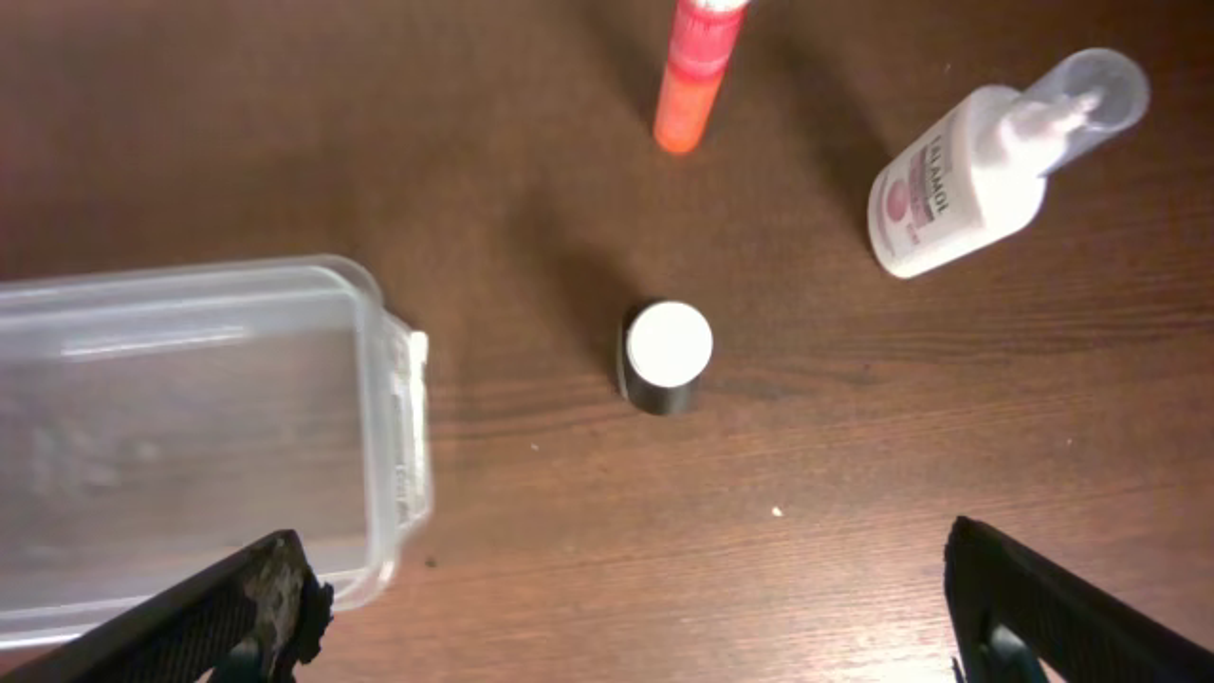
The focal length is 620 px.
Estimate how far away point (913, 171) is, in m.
0.292
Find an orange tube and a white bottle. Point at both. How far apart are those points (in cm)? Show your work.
Orange tube: pixel (706, 29), depth ~ 24.2 cm
White bottle: pixel (958, 190), depth ~ 25.8 cm
Gap in the image plane ~ 12.5 cm
Depth gap = 25.8 - 24.2 = 1.6 cm
Distance = sqrt(gap in the image plane**2 + depth gap**2) = sqrt(12.5**2 + 1.6**2) = 12.6 cm
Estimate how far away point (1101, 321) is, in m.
0.334
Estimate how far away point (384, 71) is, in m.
0.351
